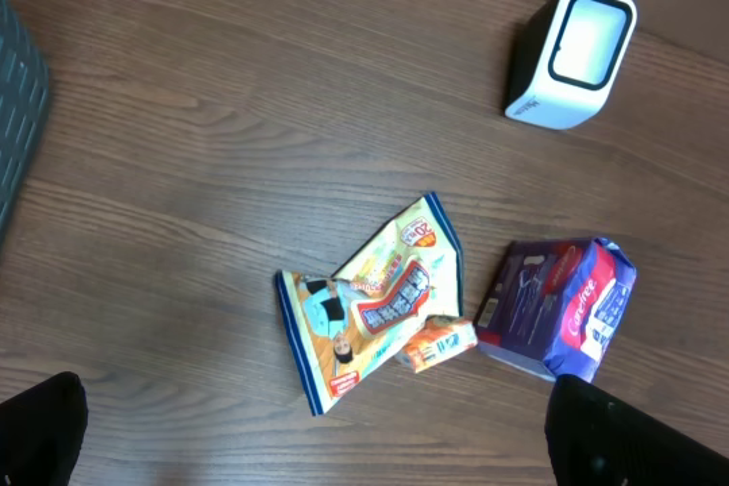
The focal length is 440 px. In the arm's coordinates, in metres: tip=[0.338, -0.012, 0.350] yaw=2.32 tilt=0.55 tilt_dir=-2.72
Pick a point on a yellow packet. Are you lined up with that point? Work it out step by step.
Yellow packet: pixel (354, 312)
Going straight down, the gripper lands at: (239, 296)
Offset right in the picture ≈ 0.107 m
Offset up in the picture ≈ -0.012 m
Picture right, in the arm's axes = (cos(yaw), sin(yaw)) = (cos(2.32), sin(2.32)) = (-0.681, 0.732)
Picture up, in the arm's axes = (-sin(yaw), cos(yaw)) = (-0.732, -0.681)
Move = offset right * picture right + offset up * picture up = 0.107 * (-0.681, 0.732) + (-0.012) * (-0.732, -0.681) = (-0.064, 0.086) m
Goal = tip + move = (0.338, -0.012) + (-0.064, 0.086) = (0.274, 0.074) m
Distance to move = sqrt((-0.064)^2 + 0.086^2) = 0.107 m
Lined up (within 0.02 m)? 0.107 >= 0.02, so no
